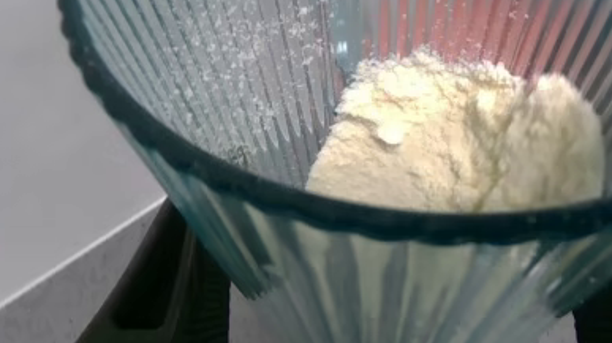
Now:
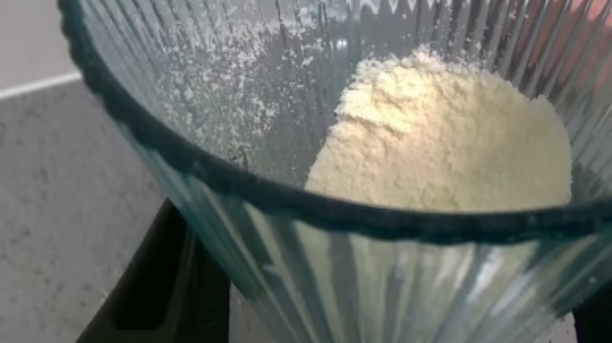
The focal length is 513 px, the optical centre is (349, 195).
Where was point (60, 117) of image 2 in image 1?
[125, 253]
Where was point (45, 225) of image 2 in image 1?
hidden
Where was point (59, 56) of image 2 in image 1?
[114, 216]
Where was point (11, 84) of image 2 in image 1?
[92, 240]
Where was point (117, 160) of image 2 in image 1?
hidden
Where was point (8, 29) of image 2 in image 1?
[82, 213]
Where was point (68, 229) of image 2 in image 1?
hidden
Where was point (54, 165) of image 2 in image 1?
hidden
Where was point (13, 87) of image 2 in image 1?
[94, 242]
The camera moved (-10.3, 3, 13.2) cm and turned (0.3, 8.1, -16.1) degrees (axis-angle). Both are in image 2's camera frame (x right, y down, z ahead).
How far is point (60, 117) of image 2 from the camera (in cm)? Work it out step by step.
Same point in image 1: (125, 253)
Lens distortion: small
With the camera's turn undone = (125, 253) rotated by (-0.3, -8.1, 16.1) degrees = (25, 180)
Parallax in y = 180 - 117 = 63 px
Pixels from centre = 180 - 195 = -15 px
Depth = (focal length * move down - pixels from centre * move ahead) / parallax = (513 * 3 - (-15) * 13.2) / 63 = (1539 - (-198)) / 63 = 1737 / 63 = 27.6 cm
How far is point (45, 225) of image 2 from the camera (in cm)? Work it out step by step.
Same point in image 1: hidden, so can't triangulate
Depth: about 23.6 cm
